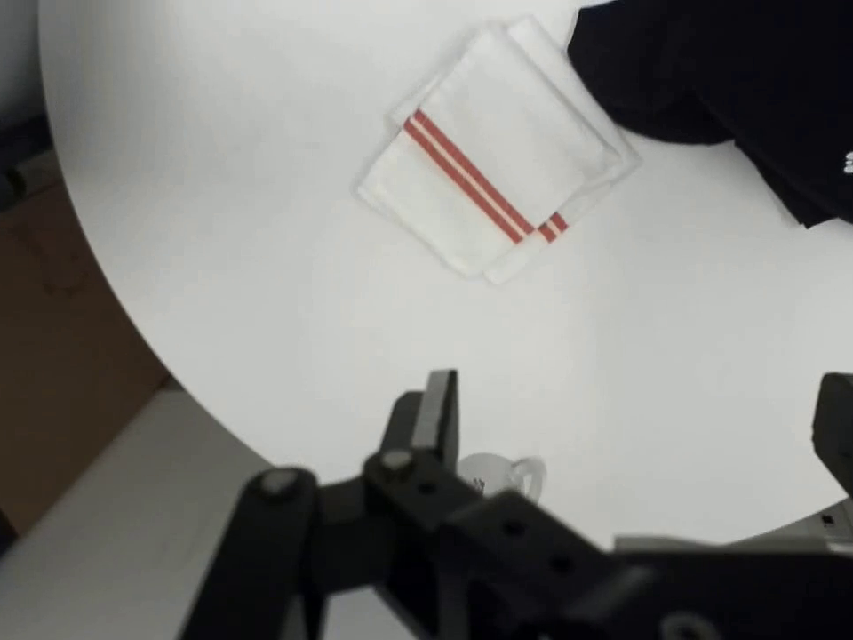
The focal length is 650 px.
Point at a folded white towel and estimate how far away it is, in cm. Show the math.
Position in the image: (512, 133)
Opposite edges: (410, 232), (577, 78)
Size in the image = √((577 - 410)² + (232 - 78)²) = 227 px
Actual size ≈ 18.6 cm
Distance = focal length × actual size / size in the image = 650 × 18.6 / 227 = 53.3 cm
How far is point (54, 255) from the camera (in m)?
1.326
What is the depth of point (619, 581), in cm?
8.0
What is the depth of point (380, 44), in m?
0.506
